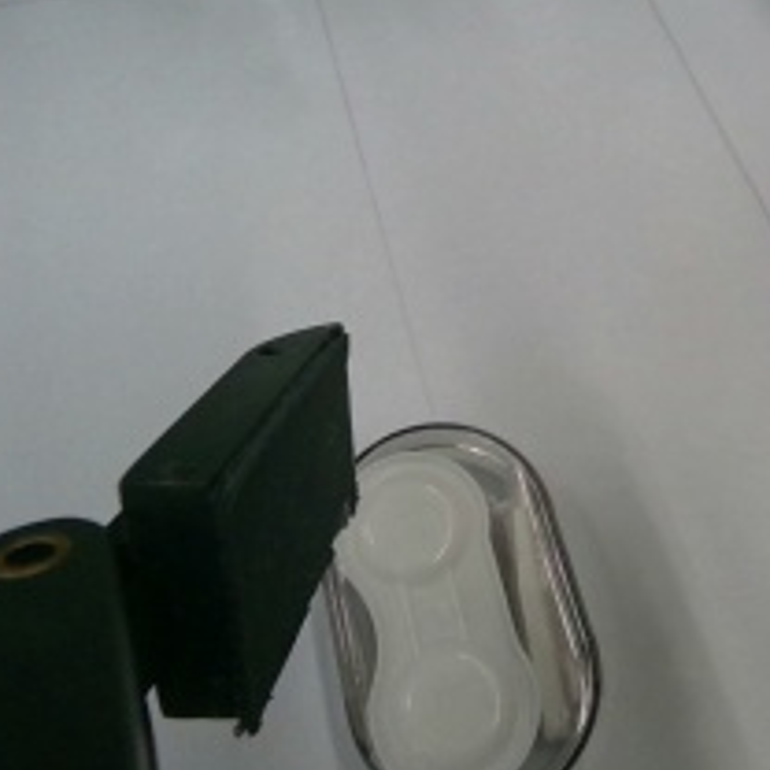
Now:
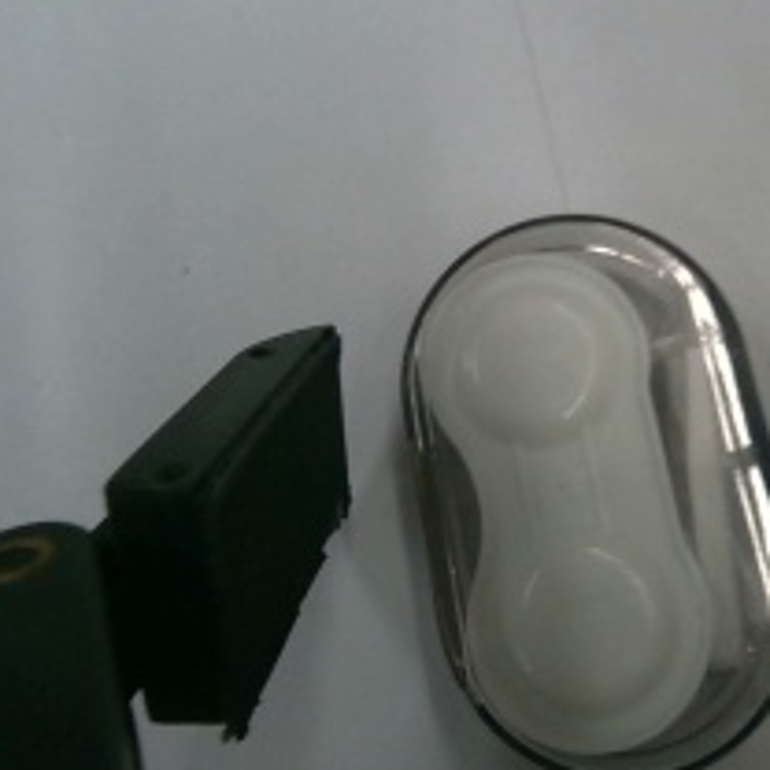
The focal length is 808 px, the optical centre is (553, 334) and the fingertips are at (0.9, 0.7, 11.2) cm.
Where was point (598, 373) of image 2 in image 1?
[455, 530]
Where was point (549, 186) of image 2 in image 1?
[420, 404]
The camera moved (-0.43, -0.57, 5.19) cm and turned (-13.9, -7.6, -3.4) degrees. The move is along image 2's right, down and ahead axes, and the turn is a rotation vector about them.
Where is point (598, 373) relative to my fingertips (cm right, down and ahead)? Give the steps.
Match in image 1: (455, 530)
Lens distortion: small
Without the rotation = (455, 530) rotated by (13.9, 7.6, 3.4) degrees = (559, 327)
Parallax in y = 327 − 373 = -46 px
Pixels from centre = 327 − 334 = -7 px
Depth = (focal length × move down − pixels from centre × move ahead) / parallax = (808 × (-0.57) − (-7) × 5.19) / (-46) = (-460.56 − (-36.33)) / (-46) = -424.23 / (-46) = 9.2 cm
Right of the camera = (x − centre x) × depth / focal length = (598 − 553) × 9.2 / 808 = 0.5 cm
Down from the camera = (y − centre y) × depth / focal length = (373 − 334) × 9.2 / 808 = 0.4 cm
Offset = (right, down, depth) − fingertips = (0.5, 0.4, 9.2) − (0.9, 0.7, 11.2) = (-0.4, -0.3, -2.0) cm
Would the fingertips close on that exact spot? yes
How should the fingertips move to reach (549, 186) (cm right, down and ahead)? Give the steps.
Match in image 1: (420, 404)
Lens distortion: small
Without the rotation = (420, 404) rotated by (13.9, 7.6, 3.4) degrees = (530, 202)
Parallax in x = 530 − 549 = -19 px
Pixels from centre = 530 − 553 = -23 px
Depth = (focal length × move right − pixels from centre × move ahead) / parallax = (808 × (-0.43) − (-23) × 5.19) / (-19) = (-347.44 − (-119.37)) / (-19) = -228.07 / (-19) = 12.0 cm
Right of the camera = (x − centre x) × depth / focal length = (549 − 553) × 12.0 / 808 = -0.1 cm
Down from the camera = (y − centre y) × depth / focal length = (186 − 334) × 12.0 / 808 = -2.2 cm
Offset = (right, down, depth) − fingertips = (-0.1, -2.2, 12.0) − (0.9, 0.7, 11.2) = (-1.0, -2.9, 0.8) cm
Would the fingertips close on that exact spot? no
